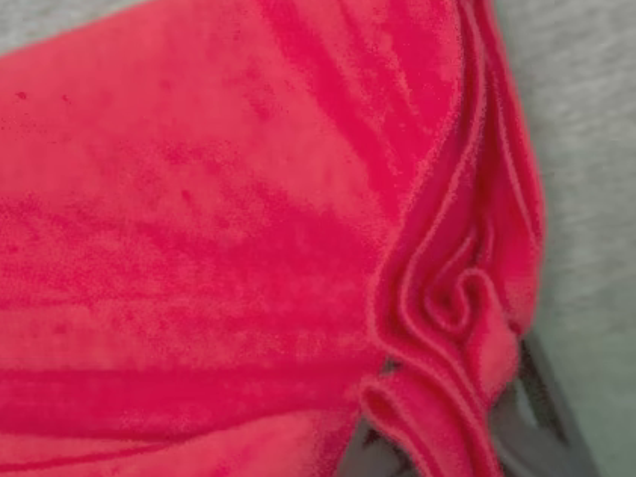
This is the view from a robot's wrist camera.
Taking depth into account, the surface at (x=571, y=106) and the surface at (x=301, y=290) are 4.6 centimeters apart.
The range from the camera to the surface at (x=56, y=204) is 11.7 centimeters.
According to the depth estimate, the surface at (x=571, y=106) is 10.0 centimeters from the camera.
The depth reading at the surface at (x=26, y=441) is 11.8 centimeters.
